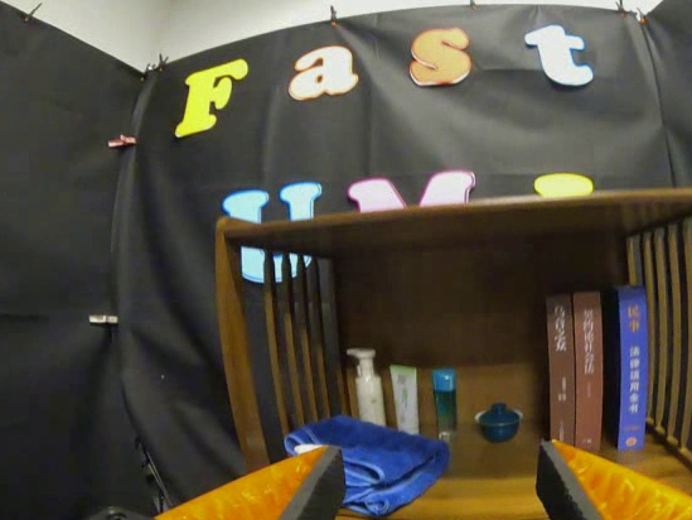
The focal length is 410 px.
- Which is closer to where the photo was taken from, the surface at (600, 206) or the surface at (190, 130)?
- The surface at (600, 206).
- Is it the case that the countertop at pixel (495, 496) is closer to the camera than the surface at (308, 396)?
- Yes.
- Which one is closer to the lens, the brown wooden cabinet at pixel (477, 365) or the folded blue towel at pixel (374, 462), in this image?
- The folded blue towel.
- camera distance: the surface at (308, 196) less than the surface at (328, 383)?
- No.
